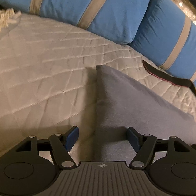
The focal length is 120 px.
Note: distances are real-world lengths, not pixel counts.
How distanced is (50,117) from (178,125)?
0.242 metres

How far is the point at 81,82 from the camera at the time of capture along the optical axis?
0.748 feet

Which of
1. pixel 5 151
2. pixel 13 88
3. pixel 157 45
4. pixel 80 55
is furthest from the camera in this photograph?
pixel 157 45

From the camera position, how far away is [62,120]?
16.5 cm

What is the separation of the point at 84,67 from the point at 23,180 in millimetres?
248

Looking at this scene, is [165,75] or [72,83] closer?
[72,83]

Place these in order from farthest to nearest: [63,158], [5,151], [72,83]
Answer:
[72,83] > [5,151] > [63,158]

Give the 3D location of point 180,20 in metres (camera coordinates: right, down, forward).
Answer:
(0.367, -0.358, 0.350)

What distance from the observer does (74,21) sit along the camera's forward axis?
0.362m

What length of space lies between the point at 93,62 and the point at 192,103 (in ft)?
1.669

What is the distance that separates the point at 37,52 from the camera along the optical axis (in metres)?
0.231

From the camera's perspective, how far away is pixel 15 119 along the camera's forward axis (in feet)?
0.433

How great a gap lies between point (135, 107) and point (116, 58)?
0.651 ft

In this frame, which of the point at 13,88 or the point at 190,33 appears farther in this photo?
the point at 190,33

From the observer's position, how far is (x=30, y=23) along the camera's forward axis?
0.955ft

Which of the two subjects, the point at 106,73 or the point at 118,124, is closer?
the point at 118,124

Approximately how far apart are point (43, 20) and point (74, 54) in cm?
22.0

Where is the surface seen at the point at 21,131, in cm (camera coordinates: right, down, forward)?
(-10.0, 4.3, 12.8)

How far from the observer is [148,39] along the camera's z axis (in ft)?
1.366

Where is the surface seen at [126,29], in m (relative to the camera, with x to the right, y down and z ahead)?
(0.102, -0.257, 0.381)

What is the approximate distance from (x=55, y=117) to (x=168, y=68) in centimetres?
54.3

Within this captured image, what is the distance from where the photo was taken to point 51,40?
0.280 meters

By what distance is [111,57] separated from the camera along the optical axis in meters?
0.336
